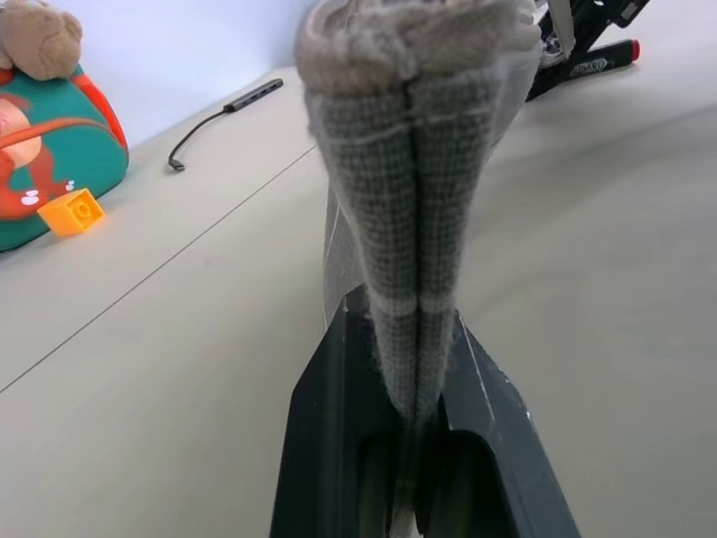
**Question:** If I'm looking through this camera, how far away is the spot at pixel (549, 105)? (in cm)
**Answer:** 31 cm

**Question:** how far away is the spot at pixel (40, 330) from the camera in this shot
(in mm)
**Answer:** 276 mm

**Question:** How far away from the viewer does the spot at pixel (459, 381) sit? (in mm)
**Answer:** 63 mm

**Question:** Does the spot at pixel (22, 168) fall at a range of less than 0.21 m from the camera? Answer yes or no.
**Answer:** no

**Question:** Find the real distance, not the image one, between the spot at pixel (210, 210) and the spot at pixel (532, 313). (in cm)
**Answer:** 27 cm

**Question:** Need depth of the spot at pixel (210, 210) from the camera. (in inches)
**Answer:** 14 in

